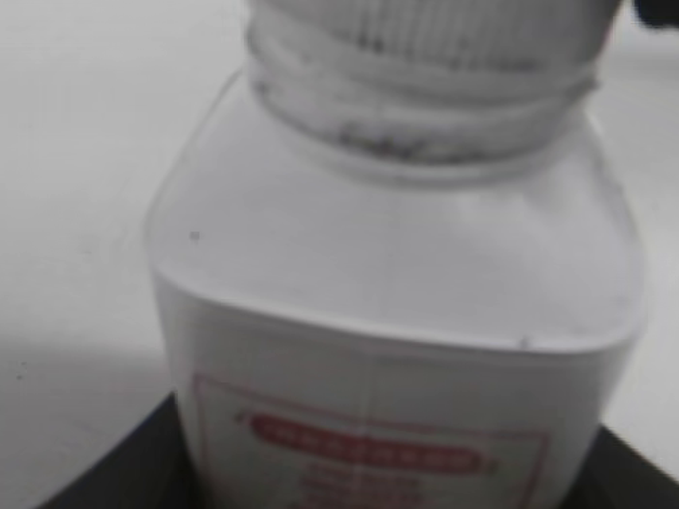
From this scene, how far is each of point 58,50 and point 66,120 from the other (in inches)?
2.10

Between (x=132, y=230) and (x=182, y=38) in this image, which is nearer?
(x=132, y=230)

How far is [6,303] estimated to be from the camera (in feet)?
0.563

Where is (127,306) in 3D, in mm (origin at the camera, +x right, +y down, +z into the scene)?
(-55, 13, 173)

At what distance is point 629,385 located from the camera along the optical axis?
163 millimetres

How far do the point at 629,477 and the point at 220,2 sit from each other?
29.1cm

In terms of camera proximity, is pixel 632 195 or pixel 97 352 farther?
pixel 632 195

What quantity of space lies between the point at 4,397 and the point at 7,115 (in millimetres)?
122

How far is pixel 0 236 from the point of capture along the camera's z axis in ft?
0.621

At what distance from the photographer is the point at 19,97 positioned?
0.241m

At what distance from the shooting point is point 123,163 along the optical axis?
0.218 meters

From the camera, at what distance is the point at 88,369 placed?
159mm

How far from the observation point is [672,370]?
6.58 inches

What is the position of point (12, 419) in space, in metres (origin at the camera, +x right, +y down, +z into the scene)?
(-0.070, 0.035, 0.148)

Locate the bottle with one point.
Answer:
(391,354)

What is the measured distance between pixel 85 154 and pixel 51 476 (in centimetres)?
11.5

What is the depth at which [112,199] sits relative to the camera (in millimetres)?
204

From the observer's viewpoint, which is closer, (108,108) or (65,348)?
(65,348)
